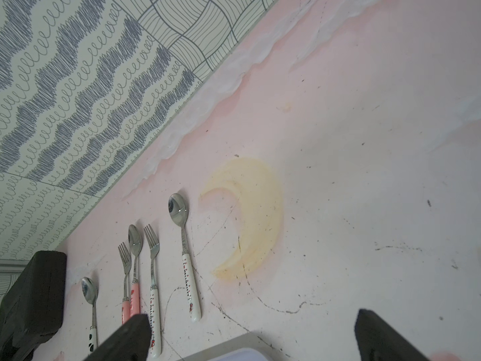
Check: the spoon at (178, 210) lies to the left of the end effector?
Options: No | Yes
Yes
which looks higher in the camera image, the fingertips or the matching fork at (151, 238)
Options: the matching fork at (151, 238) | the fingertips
the matching fork at (151, 238)
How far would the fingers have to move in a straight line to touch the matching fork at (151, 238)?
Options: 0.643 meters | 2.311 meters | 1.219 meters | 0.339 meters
0.339 meters
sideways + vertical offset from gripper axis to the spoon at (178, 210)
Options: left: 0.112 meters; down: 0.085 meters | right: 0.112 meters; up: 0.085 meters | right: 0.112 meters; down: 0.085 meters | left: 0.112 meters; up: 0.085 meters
left: 0.112 meters; down: 0.085 meters
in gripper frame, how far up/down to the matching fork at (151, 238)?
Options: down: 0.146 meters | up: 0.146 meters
down: 0.146 meters
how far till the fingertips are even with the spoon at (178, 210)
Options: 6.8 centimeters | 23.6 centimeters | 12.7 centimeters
23.6 centimeters
